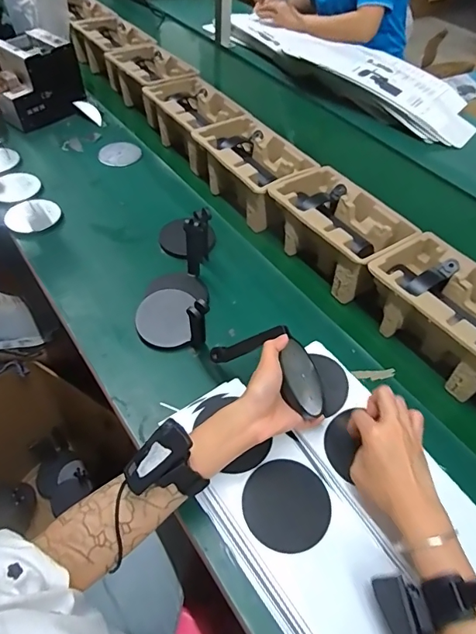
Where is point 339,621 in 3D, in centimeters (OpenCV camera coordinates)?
(9.5, 28.6, 40.7)

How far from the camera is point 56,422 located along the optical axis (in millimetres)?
1234

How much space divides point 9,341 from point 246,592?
729 mm

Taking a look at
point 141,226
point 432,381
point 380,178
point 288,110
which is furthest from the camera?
point 288,110

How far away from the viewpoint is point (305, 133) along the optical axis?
139.2cm

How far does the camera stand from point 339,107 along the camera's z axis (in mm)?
1229

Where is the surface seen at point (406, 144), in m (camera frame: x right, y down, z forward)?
(0.437, -0.447, 1.121)

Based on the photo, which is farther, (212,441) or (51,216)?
(51,216)

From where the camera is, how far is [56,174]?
35.45 inches

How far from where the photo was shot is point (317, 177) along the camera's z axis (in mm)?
778

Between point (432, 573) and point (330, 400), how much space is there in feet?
0.728

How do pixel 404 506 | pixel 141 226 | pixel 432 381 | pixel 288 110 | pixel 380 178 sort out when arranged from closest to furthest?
pixel 404 506
pixel 432 381
pixel 141 226
pixel 380 178
pixel 288 110

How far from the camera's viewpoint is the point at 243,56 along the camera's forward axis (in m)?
1.413

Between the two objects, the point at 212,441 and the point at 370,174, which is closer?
the point at 212,441

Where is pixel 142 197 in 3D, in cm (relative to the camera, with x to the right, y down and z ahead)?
(-19.0, -23.7, 85.7)

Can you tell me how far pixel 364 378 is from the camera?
2.046ft

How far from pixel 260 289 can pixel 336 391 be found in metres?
0.223

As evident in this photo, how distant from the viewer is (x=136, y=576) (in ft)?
2.017

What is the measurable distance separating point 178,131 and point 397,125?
573 millimetres

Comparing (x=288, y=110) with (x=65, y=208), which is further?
(x=288, y=110)

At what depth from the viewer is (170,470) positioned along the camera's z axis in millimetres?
407

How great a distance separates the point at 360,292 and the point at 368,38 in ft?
3.659

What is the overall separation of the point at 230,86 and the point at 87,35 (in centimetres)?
53.1
